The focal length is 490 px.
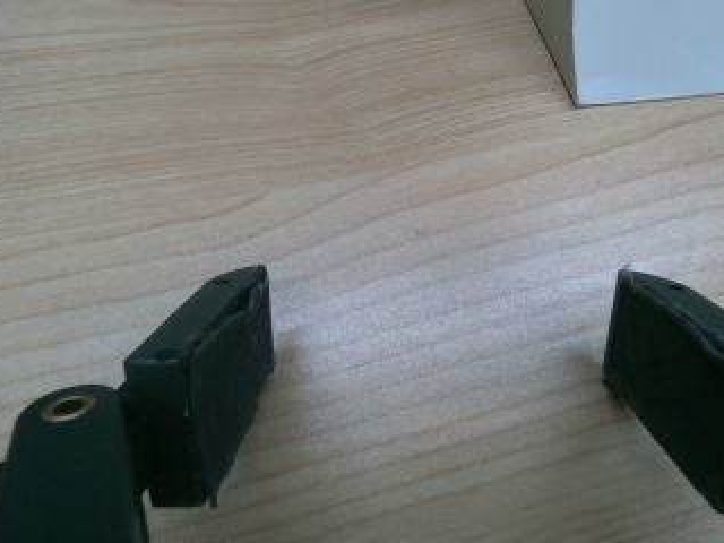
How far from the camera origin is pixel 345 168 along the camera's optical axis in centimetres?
13.1

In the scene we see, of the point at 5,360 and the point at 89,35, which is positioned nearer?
the point at 5,360

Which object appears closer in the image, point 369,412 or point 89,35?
point 369,412

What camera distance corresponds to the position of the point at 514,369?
0.336ft

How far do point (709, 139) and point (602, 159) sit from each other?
1.29 inches

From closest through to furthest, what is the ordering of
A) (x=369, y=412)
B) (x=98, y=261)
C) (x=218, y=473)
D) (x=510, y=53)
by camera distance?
(x=218, y=473), (x=369, y=412), (x=98, y=261), (x=510, y=53)

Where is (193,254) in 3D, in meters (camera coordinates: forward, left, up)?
(0.120, 0.040, 0.004)

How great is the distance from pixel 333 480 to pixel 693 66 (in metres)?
0.157

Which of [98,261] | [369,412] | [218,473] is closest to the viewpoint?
[218,473]

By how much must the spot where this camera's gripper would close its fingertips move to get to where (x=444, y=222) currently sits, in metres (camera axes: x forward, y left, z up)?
(0.008, -0.004, 0.020)

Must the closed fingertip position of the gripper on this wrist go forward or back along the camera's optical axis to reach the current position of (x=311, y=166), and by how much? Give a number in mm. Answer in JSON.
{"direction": "forward", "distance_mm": 19}

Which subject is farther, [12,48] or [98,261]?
[12,48]

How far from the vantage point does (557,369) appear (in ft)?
0.334

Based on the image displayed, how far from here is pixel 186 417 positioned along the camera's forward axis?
2.52 inches

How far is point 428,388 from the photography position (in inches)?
3.99

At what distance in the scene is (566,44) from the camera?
0.142m

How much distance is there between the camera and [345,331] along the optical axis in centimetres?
10.9

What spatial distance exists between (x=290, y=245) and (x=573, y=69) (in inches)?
3.80

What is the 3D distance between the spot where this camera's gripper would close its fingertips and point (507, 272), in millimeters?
19

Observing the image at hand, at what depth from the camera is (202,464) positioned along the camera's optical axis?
0.066 metres

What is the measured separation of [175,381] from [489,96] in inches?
4.69

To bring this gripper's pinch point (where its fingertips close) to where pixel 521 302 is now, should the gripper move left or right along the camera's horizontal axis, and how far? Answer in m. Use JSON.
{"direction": "right", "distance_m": 0.020}

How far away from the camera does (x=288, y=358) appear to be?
0.106 metres

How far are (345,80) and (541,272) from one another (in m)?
0.082

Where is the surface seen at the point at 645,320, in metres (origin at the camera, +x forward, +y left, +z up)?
(0.077, -0.046, -0.008)

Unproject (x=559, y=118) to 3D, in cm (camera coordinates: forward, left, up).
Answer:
(13.6, -5.7, 4.4)

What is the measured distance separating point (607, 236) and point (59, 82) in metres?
0.162
